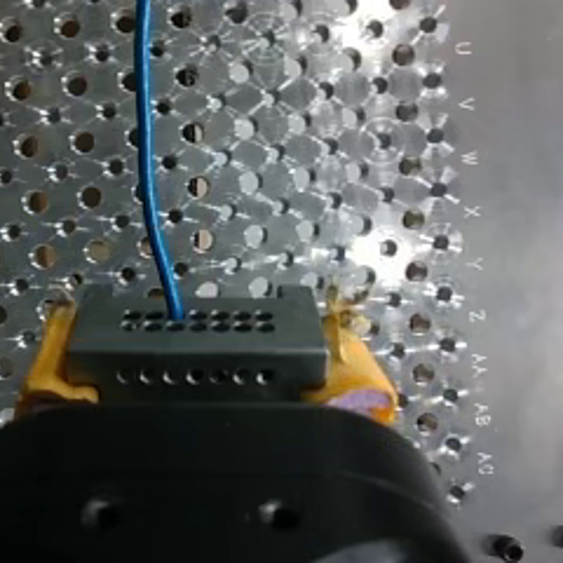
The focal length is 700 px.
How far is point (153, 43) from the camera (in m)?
0.253
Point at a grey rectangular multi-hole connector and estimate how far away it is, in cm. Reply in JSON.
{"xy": [242, 353], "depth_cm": 11.0}
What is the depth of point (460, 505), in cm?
28.3
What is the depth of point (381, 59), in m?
0.259
